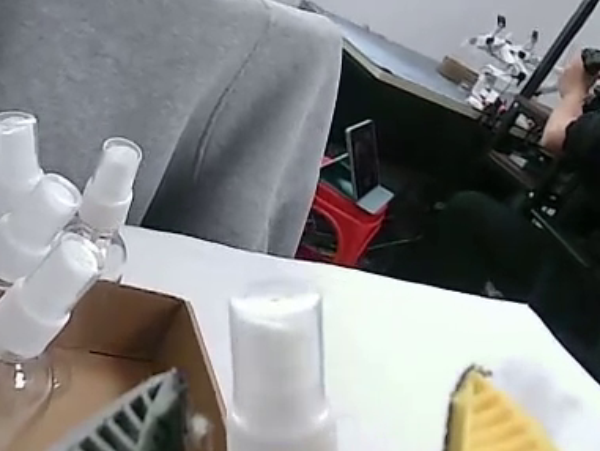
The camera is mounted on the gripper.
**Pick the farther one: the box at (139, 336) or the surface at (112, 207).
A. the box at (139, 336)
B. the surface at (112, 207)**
A.

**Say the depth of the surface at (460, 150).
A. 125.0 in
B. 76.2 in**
B.

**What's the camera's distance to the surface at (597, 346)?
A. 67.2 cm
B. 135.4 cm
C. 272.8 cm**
B.

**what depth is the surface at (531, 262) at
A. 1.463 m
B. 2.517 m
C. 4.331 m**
A.

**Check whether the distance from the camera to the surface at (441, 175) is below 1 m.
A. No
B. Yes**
A.

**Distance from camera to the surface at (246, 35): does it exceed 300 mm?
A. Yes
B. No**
A.

